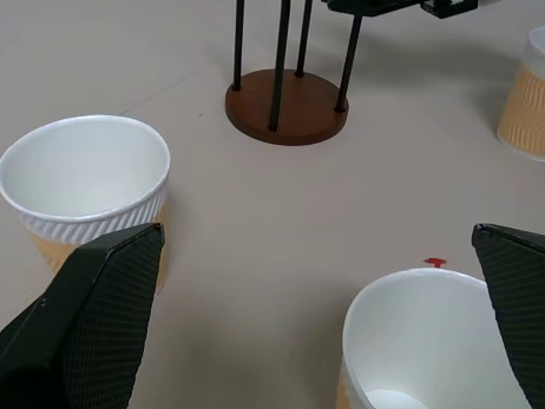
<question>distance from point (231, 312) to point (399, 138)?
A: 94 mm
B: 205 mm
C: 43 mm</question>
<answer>B: 205 mm</answer>
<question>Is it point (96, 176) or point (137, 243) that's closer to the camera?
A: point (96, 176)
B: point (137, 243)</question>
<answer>B: point (137, 243)</answer>
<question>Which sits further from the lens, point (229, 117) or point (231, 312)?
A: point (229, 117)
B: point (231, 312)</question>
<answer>A: point (229, 117)</answer>
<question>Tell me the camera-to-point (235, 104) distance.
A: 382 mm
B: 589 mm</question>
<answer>A: 382 mm</answer>
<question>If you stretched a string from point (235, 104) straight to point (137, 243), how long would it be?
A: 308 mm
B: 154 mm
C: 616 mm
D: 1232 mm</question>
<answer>A: 308 mm</answer>
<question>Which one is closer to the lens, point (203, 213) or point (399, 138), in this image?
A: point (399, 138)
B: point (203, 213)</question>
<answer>B: point (203, 213)</answer>
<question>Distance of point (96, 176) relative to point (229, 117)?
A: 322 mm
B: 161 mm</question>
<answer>B: 161 mm</answer>
